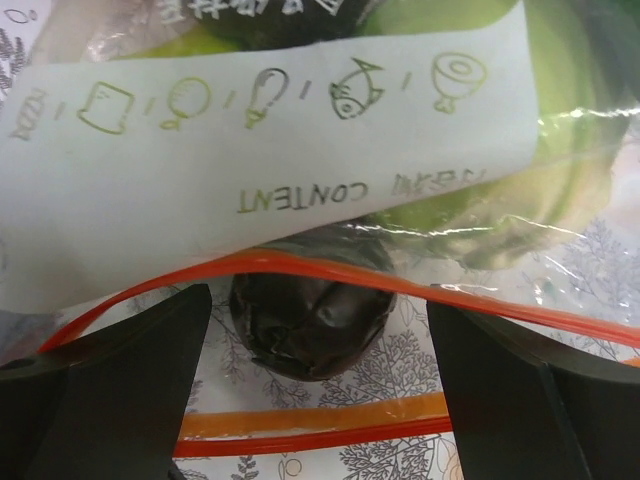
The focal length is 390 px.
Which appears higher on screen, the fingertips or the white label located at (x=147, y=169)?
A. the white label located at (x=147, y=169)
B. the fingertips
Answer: A. the white label located at (x=147, y=169)
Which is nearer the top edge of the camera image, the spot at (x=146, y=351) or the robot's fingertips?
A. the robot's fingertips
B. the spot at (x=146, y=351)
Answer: A. the robot's fingertips
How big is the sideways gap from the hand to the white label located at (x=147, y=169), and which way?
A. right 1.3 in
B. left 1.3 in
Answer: B. left 1.3 in
